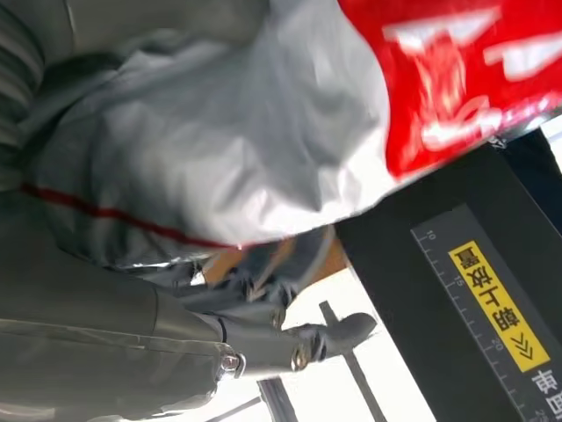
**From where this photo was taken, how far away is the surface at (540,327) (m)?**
0.266 m

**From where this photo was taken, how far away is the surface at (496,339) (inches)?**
10.6 in

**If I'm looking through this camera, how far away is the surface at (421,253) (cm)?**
29.7 cm

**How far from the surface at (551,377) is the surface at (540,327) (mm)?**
33 mm

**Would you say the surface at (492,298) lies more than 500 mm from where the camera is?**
No

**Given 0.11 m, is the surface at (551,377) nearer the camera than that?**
No

